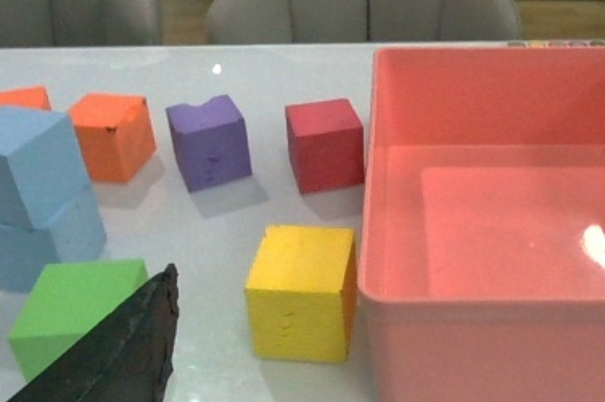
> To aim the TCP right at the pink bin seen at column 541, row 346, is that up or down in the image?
down
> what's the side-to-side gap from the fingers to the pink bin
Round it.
0.08 metres right
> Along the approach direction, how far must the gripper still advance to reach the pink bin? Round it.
about 0.15 metres
